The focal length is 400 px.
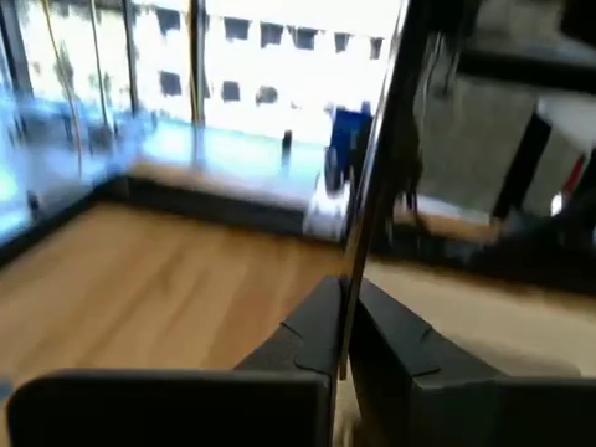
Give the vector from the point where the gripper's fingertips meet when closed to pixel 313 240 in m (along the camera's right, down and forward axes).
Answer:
(0.008, 0.002, 0.409)

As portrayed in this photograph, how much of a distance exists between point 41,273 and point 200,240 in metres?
0.171

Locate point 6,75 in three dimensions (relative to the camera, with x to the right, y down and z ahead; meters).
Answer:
(-2.226, -1.134, 3.102)

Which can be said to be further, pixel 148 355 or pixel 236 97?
pixel 236 97

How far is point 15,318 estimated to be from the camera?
14.06 inches

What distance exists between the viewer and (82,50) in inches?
116.45

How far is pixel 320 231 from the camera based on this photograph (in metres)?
0.517

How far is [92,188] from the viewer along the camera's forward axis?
1.792 ft

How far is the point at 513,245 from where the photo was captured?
1.582 ft

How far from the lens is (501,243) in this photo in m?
0.488

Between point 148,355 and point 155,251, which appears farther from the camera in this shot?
point 155,251

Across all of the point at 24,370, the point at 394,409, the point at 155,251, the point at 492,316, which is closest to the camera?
the point at 394,409

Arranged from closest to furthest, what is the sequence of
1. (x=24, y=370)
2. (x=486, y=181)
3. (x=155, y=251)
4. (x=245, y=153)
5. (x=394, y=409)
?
1. (x=394, y=409)
2. (x=24, y=370)
3. (x=155, y=251)
4. (x=486, y=181)
5. (x=245, y=153)

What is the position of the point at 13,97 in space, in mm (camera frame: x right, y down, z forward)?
(-2212, -978, 3148)

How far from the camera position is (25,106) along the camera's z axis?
3.081 m

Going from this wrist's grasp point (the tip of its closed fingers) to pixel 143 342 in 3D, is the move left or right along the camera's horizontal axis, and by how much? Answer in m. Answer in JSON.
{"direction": "left", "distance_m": 0.148}

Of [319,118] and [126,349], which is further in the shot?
[319,118]

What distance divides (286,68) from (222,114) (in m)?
0.617

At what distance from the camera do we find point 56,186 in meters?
2.173

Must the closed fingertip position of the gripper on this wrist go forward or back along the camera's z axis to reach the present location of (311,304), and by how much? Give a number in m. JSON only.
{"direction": "back", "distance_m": 0.024}

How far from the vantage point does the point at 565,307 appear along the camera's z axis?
1.508 feet

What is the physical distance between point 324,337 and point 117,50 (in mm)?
3407

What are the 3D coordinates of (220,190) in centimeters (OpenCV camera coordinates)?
(-11.2, -4.8, 58.7)

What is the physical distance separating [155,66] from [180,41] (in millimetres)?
272

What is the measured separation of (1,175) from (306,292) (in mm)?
2430

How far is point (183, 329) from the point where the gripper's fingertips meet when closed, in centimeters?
29.8

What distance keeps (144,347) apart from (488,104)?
2.112 meters
